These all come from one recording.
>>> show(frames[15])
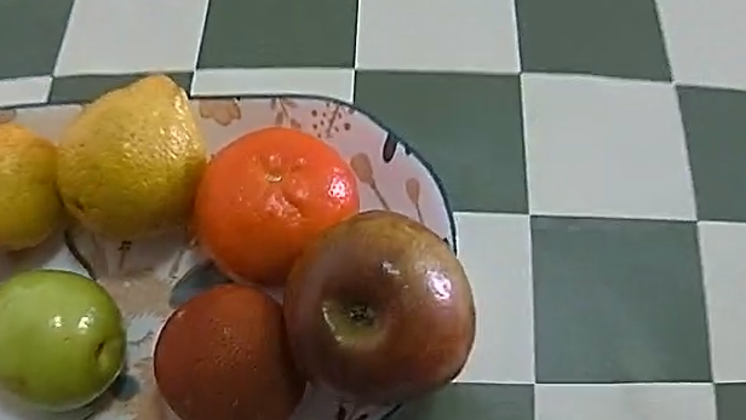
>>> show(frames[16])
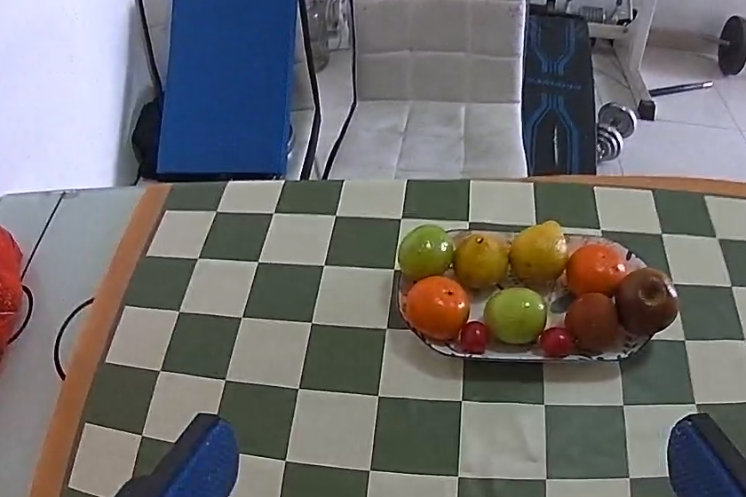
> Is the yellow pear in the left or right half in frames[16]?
right
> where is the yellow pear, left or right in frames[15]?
left
